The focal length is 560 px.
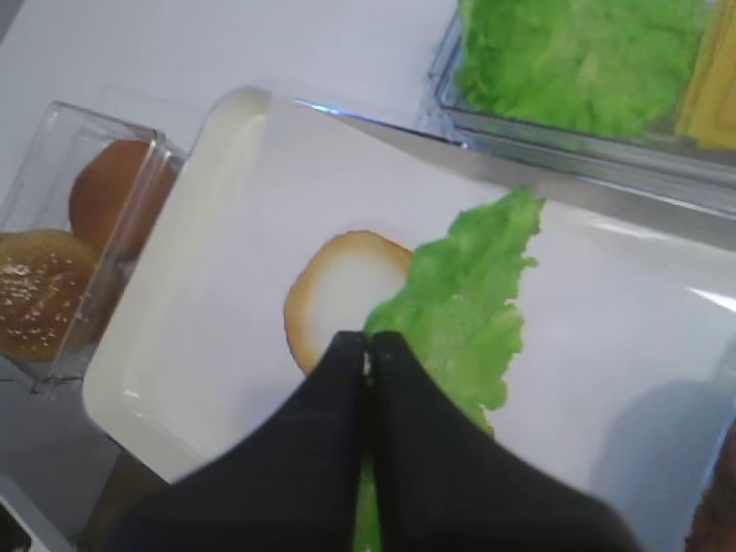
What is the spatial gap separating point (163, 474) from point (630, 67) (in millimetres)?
354

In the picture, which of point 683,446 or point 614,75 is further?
point 614,75

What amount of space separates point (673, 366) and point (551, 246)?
0.266 feet

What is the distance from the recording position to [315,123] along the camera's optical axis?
1.222 ft

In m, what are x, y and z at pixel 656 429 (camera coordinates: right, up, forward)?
(0.130, -0.078, 0.259)

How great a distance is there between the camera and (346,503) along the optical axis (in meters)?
0.061

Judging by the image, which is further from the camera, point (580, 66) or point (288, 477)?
point (580, 66)

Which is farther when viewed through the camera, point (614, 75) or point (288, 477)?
point (614, 75)

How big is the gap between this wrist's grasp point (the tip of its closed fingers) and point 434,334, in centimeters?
2.7

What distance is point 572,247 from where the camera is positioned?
29.6 centimetres

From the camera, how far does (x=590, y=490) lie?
26.5 cm

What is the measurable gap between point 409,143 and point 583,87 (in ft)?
0.331

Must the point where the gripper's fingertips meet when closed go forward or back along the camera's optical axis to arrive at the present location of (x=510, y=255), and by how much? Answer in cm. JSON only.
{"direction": "forward", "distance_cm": 3.3}

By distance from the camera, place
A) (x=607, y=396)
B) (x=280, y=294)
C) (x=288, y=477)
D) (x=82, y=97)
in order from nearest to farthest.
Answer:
(x=288, y=477) → (x=607, y=396) → (x=280, y=294) → (x=82, y=97)

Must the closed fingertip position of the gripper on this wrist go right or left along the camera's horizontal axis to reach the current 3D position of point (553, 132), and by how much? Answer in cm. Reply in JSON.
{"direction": "right", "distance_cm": 8.0}

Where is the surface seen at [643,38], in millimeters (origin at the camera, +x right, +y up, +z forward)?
(133, 108, 277)

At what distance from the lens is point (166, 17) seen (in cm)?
49.7

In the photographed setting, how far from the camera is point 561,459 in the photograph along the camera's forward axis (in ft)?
0.897

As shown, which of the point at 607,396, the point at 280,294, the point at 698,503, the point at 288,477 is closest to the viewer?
the point at 288,477

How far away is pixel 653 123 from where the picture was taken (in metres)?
0.266

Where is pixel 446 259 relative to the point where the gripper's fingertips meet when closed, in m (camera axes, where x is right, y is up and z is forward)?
(0.020, 0.025, 0.023)

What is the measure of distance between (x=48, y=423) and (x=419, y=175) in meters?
0.435

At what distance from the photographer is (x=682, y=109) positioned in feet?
0.850

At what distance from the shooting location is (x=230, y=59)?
0.450m

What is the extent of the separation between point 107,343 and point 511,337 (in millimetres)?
333

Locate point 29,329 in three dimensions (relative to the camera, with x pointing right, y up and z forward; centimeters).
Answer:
(-23.2, -4.8, 38.5)

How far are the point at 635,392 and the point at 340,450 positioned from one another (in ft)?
0.776
